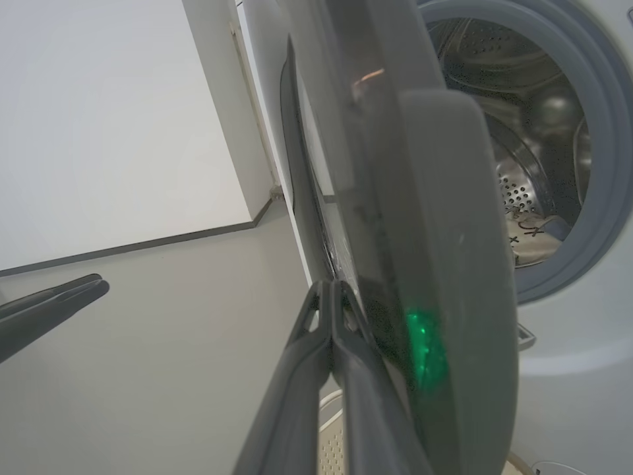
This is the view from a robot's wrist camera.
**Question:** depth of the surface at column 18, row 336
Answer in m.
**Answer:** The camera is 0.380m from the surface at column 18, row 336.

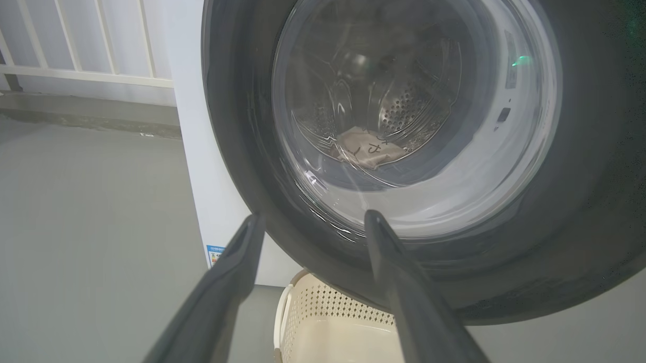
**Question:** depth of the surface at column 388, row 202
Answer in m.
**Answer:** The camera is 0.480m from the surface at column 388, row 202.

